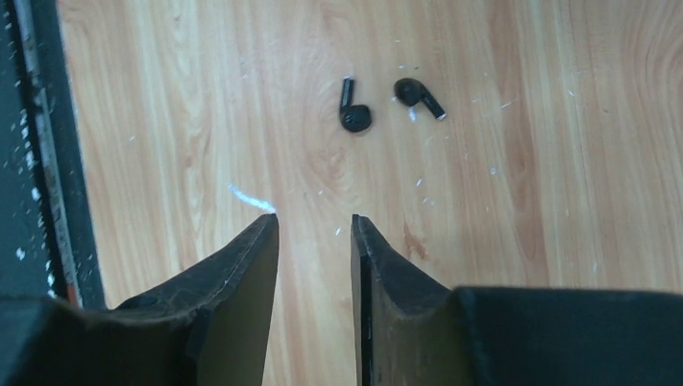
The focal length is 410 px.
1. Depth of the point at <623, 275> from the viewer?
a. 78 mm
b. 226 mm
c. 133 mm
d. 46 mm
b
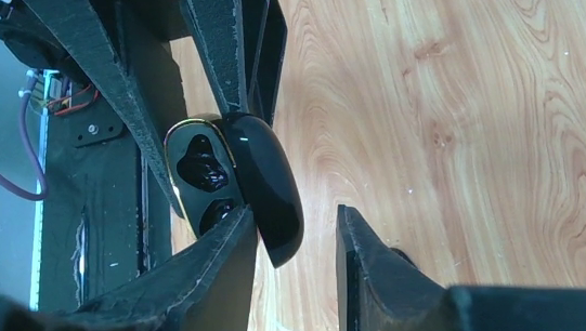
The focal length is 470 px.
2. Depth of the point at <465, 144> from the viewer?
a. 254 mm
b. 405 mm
b
